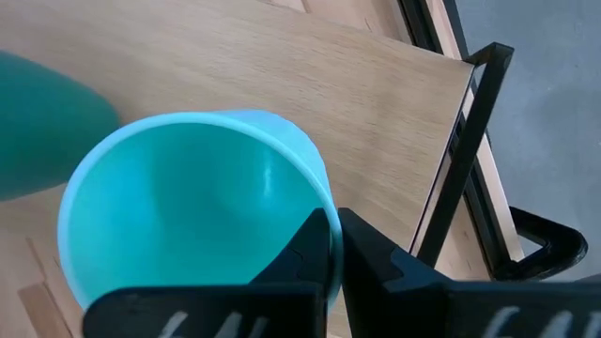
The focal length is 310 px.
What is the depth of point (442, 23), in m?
0.327
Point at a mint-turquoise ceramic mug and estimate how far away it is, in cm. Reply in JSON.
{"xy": [197, 189], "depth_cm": 13.8}
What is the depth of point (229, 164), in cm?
14.0
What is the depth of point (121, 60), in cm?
19.7
